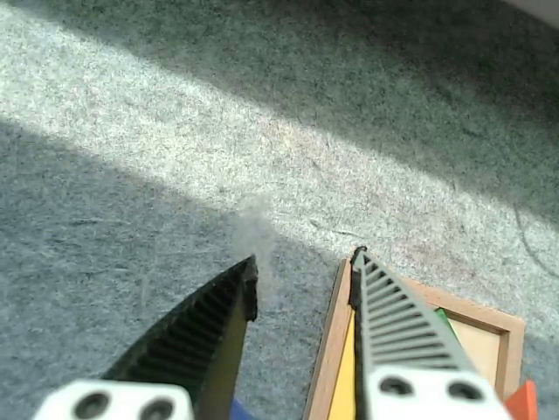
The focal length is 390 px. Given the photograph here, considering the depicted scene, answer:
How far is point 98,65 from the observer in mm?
224

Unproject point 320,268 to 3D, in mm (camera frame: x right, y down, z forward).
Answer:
(23, 33, 225)

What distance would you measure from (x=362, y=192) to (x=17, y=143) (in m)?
0.19

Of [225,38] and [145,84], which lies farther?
[225,38]

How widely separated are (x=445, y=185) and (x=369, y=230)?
6.5 cm

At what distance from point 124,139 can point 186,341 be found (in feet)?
0.52

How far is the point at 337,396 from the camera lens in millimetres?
201

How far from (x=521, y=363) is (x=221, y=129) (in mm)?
231

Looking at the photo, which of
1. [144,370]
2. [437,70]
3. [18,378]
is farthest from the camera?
[437,70]

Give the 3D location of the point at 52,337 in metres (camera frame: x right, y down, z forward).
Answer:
(-0.106, 0.059, 0.185)

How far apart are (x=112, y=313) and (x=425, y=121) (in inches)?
8.94

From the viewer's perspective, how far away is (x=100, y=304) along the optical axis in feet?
0.63

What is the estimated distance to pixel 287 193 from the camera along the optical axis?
0.762ft

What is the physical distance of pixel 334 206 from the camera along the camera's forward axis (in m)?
0.24

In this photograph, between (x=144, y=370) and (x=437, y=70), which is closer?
(x=144, y=370)

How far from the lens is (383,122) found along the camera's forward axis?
0.860ft

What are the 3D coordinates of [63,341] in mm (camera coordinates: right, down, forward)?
(-101, 62, 185)

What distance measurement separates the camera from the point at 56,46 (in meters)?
0.22

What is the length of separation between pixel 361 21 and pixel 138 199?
197mm

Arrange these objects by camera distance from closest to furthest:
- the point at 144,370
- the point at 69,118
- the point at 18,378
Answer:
1. the point at 144,370
2. the point at 18,378
3. the point at 69,118

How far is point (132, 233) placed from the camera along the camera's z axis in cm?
20.5

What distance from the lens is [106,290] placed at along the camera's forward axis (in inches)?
7.69

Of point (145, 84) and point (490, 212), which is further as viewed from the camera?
point (490, 212)
